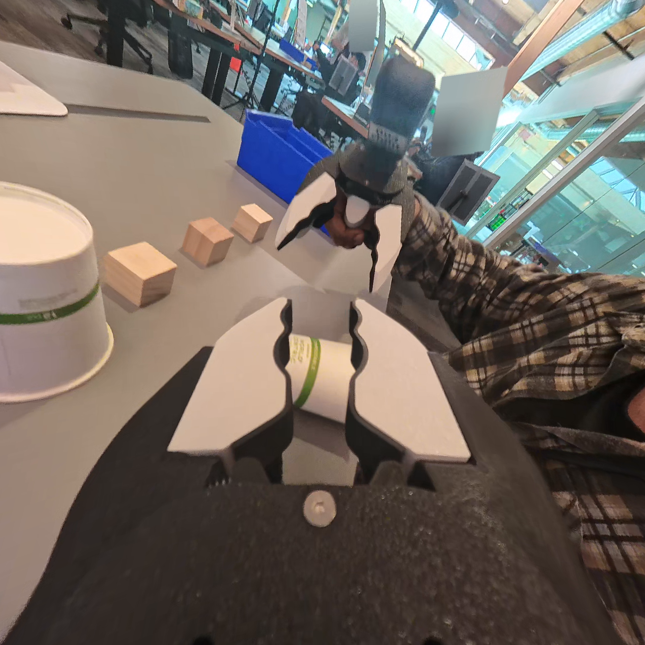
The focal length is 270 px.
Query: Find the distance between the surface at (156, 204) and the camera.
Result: 37.0 centimeters.
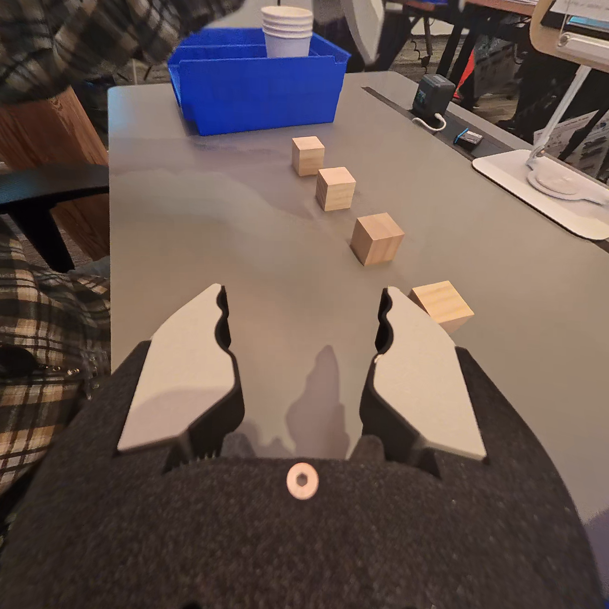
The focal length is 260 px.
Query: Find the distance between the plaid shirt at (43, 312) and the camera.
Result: 27.4 centimeters.
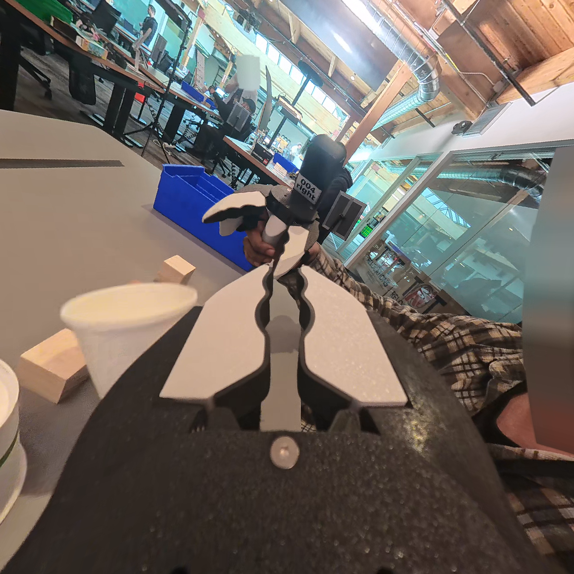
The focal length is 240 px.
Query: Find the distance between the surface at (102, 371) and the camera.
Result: 16.4 centimeters.
